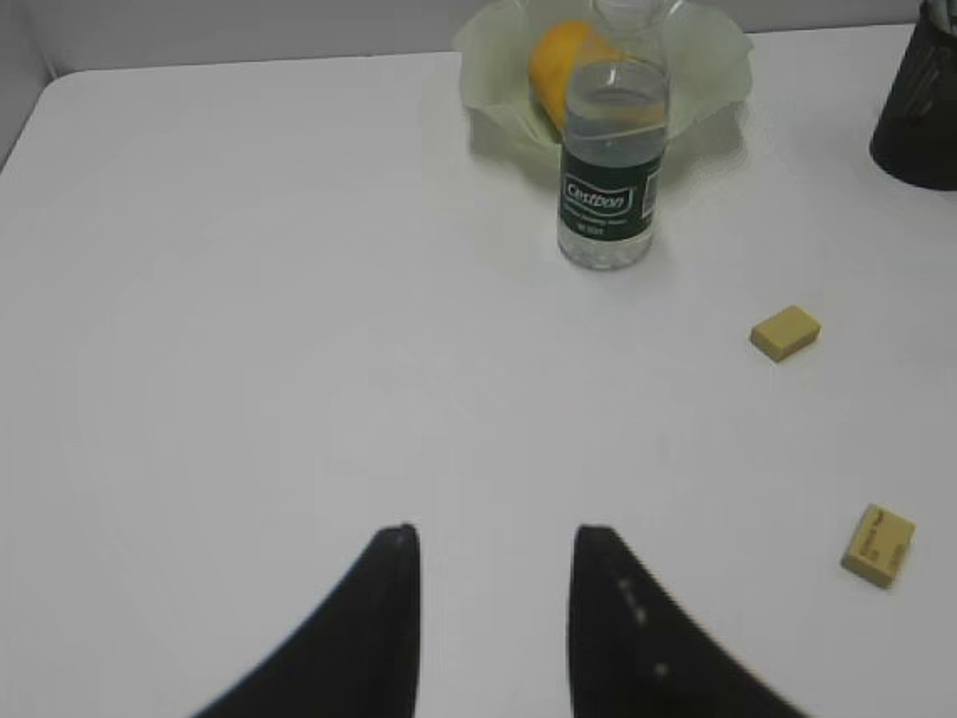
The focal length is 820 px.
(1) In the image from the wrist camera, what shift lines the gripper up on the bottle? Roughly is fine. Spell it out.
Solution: seven centimetres right, five centimetres up
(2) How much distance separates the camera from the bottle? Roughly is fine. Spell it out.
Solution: forty-three centimetres
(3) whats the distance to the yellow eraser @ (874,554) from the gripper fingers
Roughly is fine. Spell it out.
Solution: thirty centimetres
